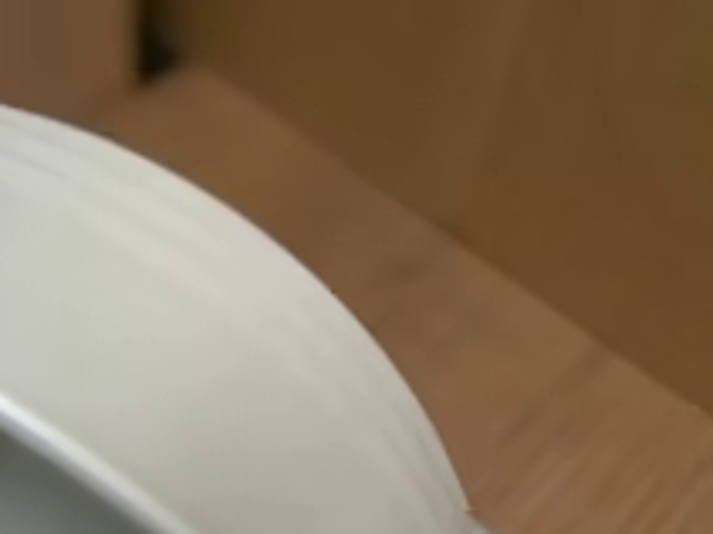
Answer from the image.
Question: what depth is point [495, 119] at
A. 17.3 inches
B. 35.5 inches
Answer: A.

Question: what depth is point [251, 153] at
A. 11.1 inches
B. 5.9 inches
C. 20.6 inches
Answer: C.

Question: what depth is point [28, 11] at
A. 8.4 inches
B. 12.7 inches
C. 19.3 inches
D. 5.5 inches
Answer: C.

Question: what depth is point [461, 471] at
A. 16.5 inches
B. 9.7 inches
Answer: A.

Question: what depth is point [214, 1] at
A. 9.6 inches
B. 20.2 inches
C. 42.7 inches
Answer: B.

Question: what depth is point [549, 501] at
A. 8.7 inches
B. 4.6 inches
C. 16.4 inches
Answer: C.

